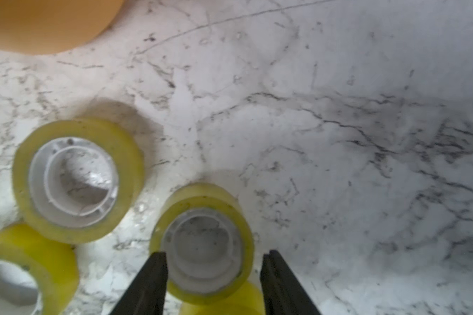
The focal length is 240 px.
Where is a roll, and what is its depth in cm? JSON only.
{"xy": [78, 160], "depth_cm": 11.4}
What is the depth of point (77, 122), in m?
0.095
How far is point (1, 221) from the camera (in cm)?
11.5
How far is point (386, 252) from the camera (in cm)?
12.5
